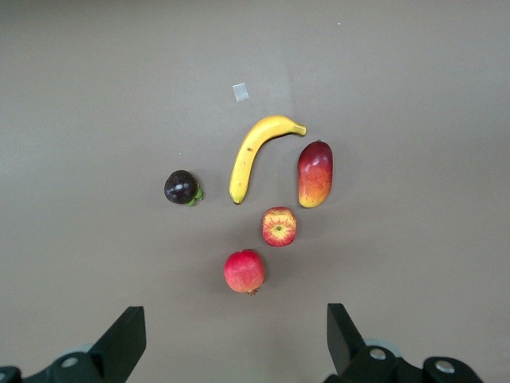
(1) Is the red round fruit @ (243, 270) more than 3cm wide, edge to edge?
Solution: Yes.
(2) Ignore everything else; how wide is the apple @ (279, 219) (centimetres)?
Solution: About 6.1cm.
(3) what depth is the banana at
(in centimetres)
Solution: About 55.2cm.
